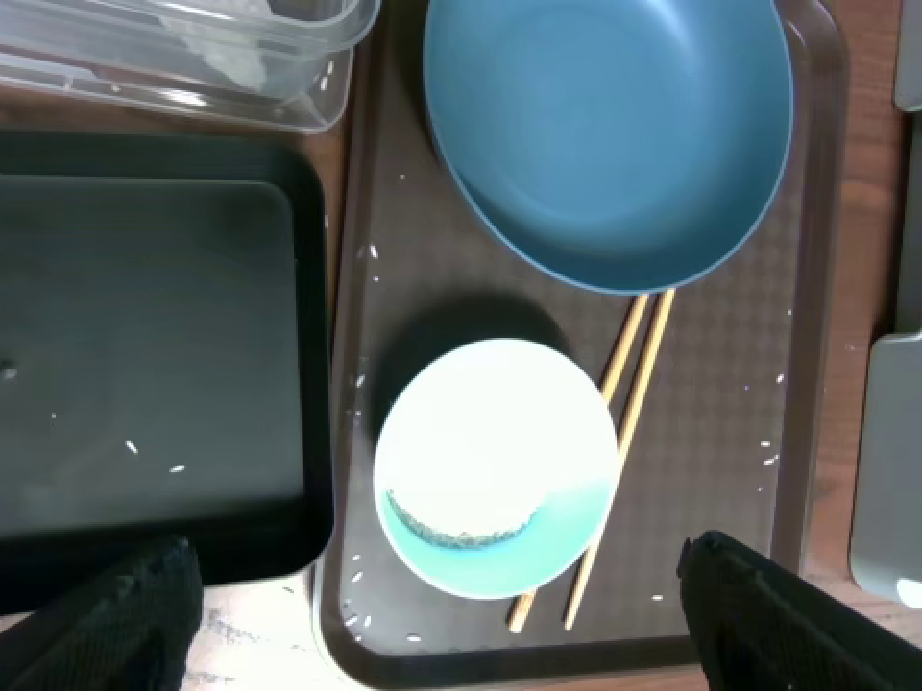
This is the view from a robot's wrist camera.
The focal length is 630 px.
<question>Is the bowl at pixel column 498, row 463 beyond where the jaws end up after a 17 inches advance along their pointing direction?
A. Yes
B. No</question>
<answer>B. No</answer>
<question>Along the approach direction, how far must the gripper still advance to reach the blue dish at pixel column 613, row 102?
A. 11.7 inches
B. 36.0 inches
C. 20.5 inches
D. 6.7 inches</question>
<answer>A. 11.7 inches</answer>
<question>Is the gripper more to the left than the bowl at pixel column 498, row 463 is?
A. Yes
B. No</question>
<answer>A. Yes</answer>
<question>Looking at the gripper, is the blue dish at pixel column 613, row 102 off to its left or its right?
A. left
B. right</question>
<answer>B. right</answer>
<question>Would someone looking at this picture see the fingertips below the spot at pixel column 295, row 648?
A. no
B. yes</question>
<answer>A. no</answer>
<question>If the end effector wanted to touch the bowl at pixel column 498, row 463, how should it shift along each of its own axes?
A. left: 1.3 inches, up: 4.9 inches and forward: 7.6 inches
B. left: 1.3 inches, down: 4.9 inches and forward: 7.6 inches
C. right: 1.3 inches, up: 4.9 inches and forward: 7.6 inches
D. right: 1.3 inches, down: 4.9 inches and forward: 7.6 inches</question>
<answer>D. right: 1.3 inches, down: 4.9 inches and forward: 7.6 inches</answer>
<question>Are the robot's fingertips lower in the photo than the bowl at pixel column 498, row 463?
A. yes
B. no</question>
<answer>A. yes</answer>
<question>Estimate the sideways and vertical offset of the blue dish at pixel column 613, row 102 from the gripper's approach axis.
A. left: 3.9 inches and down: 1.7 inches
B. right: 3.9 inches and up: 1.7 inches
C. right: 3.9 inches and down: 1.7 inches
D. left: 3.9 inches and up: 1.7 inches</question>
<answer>B. right: 3.9 inches and up: 1.7 inches</answer>
